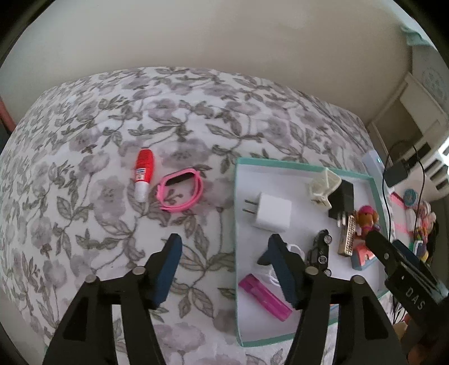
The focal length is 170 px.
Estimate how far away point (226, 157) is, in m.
0.25
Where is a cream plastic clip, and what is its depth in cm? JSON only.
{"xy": [323, 184], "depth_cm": 20.3}
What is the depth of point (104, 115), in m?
0.26
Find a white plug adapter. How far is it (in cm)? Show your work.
Location: (271, 211)
Edges: (263, 229), (271, 195)
Span in the image = sqrt((271 - 263)^2 + (229 - 195)^2) = 35 px
True span: about 4.1 cm
Distance from the camera = focal length * true span / span in the image = 170 * 4.1 / 35 = 19.9 cm
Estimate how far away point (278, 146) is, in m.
0.27
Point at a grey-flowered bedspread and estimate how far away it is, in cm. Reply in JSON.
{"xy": [112, 112], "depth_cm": 26.8}
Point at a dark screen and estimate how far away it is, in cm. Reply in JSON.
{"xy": [180, 178], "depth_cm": 21.7}
